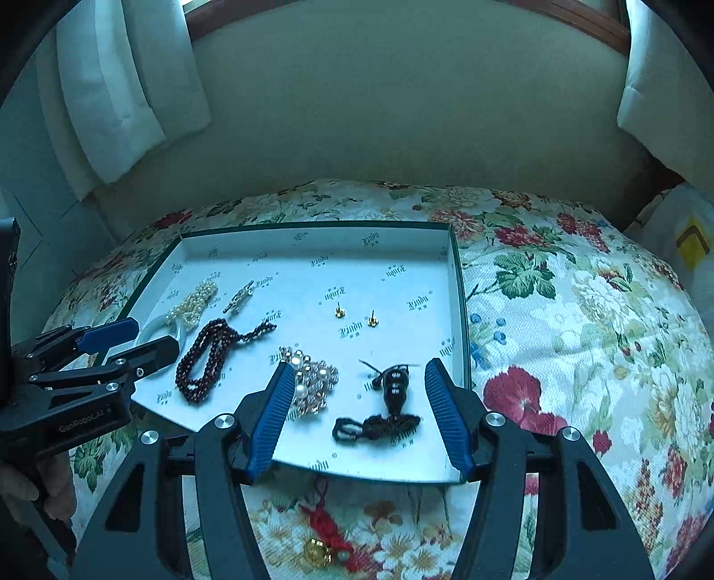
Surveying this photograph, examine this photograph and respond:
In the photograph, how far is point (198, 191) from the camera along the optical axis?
1.548ft

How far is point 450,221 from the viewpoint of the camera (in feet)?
1.087

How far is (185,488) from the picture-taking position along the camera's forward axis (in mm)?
133

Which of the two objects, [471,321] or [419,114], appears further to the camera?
[419,114]

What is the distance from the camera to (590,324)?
18.4cm

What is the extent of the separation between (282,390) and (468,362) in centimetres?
10.4

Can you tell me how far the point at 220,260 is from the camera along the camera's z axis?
0.299 meters

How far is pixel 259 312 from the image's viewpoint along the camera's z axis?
0.237m

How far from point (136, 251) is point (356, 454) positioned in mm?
549

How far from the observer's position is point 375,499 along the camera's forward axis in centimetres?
13.1

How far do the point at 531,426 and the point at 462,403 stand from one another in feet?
0.369

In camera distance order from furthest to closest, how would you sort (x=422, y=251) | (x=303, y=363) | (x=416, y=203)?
1. (x=416, y=203)
2. (x=422, y=251)
3. (x=303, y=363)

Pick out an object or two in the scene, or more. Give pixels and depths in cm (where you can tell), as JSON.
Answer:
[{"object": "pendant", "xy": [395, 386], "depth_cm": 16.4}, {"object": "bedspread", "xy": [580, 335], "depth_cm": 18.0}, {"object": "gold bead", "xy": [317, 553]}]

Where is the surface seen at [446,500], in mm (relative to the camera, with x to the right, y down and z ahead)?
(51, 120, 124)

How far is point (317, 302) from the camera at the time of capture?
0.237 meters

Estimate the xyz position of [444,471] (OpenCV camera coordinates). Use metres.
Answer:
(0.051, 0.104, 0.136)

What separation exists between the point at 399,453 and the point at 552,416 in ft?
0.367

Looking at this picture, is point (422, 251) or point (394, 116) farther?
point (394, 116)
